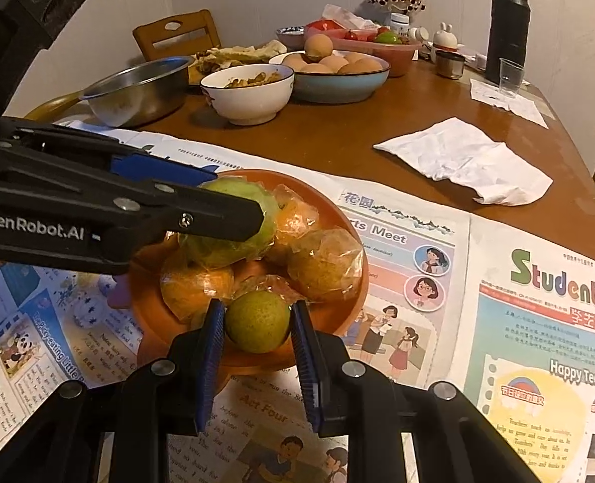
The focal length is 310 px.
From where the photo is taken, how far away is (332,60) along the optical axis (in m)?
0.396

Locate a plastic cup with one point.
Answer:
(510, 76)

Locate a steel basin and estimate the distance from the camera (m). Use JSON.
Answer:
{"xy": [140, 91], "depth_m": 0.329}

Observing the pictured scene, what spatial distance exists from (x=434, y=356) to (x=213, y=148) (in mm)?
268

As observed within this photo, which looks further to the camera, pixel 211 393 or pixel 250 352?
pixel 250 352

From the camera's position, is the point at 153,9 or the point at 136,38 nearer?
the point at 136,38

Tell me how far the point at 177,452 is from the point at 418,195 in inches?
9.78

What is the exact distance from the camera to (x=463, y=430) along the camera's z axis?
5.9 centimetres

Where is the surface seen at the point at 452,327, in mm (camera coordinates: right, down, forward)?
(92, 50, 159)

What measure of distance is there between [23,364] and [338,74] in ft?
1.409

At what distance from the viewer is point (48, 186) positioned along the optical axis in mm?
57

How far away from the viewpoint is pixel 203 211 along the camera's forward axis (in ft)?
0.343

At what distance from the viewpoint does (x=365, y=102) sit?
40.3 centimetres

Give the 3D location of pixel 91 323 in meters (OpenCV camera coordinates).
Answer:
(-0.130, 0.054, 0.160)

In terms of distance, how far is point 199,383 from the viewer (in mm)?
72

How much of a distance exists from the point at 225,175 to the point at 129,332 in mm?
131

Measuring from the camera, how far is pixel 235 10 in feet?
3.301

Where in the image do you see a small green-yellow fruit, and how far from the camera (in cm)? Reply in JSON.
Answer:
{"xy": [257, 322], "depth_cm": 11.2}

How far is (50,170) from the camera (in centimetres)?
6.6
